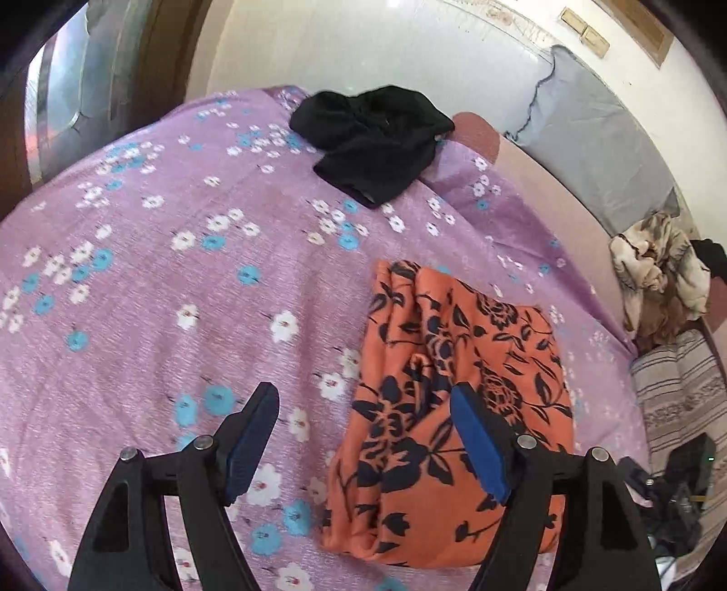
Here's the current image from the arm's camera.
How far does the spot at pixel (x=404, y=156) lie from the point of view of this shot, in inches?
Roughly 15.4 inches.
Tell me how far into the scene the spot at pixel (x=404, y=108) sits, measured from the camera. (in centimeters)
Roughly 44.6 centimeters.
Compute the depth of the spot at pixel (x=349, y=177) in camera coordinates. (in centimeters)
Roughly 34.5 centimeters.
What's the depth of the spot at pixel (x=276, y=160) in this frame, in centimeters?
Roughly 32.6 centimeters.
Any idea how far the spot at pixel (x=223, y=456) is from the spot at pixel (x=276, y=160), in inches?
Roughly 14.5 inches.
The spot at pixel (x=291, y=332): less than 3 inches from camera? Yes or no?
No.
